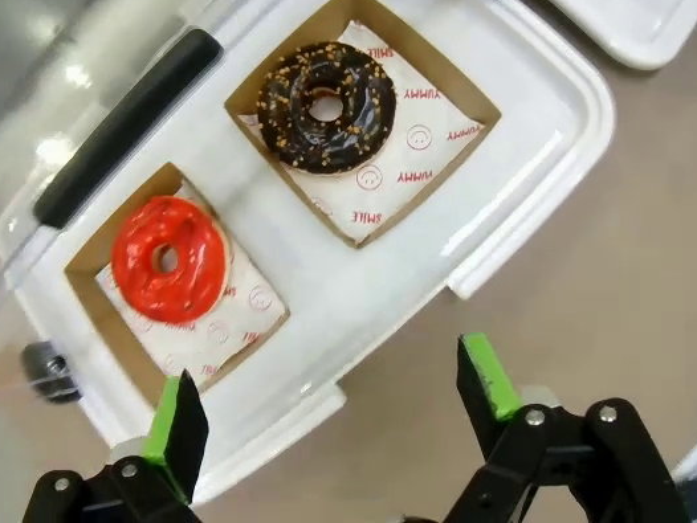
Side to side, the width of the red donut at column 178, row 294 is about eighty-six millimetres.
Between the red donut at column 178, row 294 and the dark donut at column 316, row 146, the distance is one hundred thirty-six millimetres.
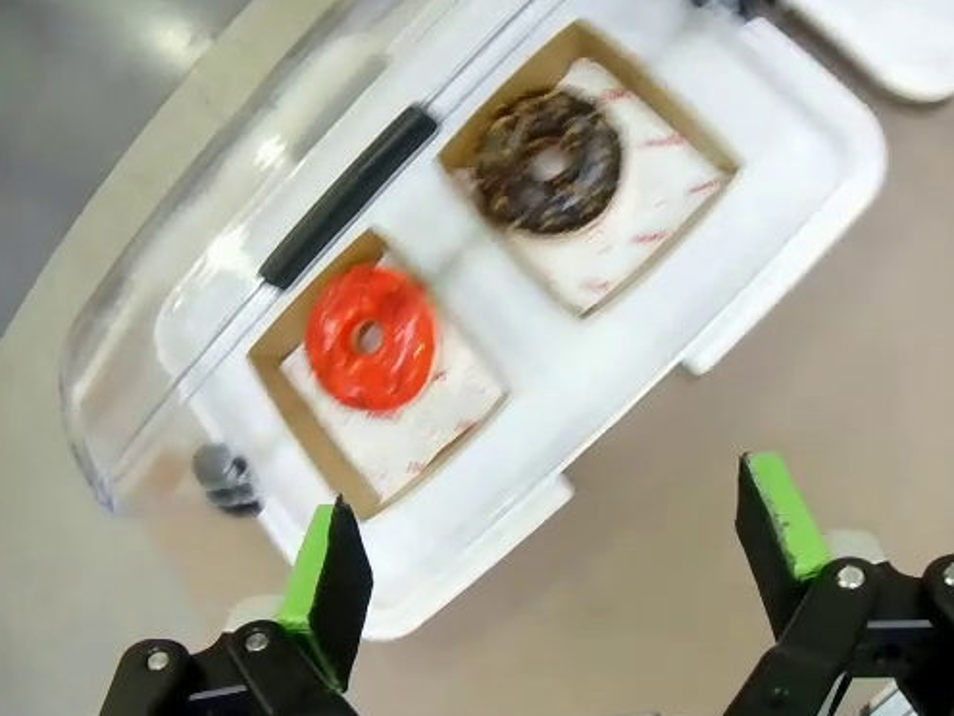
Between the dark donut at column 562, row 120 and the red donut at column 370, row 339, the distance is one hundred eighty millimetres.
